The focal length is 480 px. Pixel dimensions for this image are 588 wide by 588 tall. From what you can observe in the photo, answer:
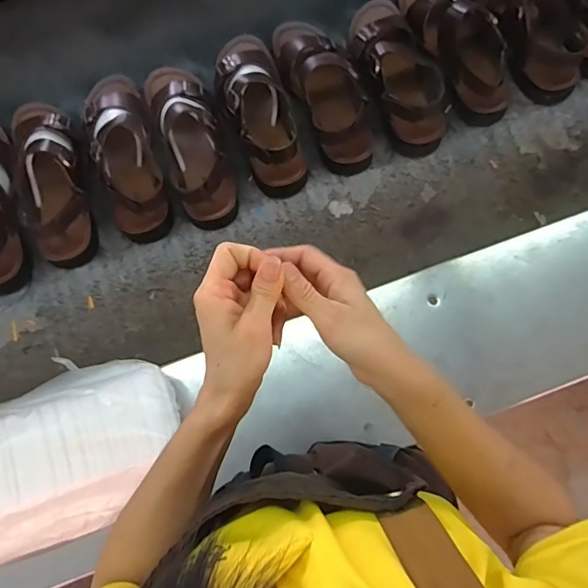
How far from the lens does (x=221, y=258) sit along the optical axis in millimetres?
332

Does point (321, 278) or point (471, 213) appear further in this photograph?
point (471, 213)

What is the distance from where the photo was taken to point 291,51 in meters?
0.782

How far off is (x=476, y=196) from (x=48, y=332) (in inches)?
27.65

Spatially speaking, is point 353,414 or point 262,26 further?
point 262,26

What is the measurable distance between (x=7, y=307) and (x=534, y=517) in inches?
29.29

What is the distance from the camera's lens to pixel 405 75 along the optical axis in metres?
0.796

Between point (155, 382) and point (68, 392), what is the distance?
0.110 metres

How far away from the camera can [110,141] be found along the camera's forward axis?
737mm

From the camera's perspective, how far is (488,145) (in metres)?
0.803

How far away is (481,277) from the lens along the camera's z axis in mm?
716

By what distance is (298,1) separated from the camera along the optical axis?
0.883m

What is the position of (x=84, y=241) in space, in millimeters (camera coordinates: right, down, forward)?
(-325, -82, 738)

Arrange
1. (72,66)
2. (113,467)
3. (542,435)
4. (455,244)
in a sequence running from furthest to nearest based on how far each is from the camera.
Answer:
(542,435), (72,66), (455,244), (113,467)

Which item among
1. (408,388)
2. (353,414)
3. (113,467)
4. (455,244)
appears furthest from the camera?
(455,244)

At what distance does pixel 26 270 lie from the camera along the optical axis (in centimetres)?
74.6

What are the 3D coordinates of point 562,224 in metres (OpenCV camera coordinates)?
(0.410, -0.106, 0.746)

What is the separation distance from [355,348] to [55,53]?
80.8 cm

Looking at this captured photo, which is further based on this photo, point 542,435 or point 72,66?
point 542,435

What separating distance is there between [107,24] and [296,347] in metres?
0.646

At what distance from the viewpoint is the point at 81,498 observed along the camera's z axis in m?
0.567

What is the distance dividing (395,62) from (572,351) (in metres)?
0.532

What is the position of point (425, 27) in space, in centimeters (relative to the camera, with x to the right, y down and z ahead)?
(22.0, -44.9, 82.4)
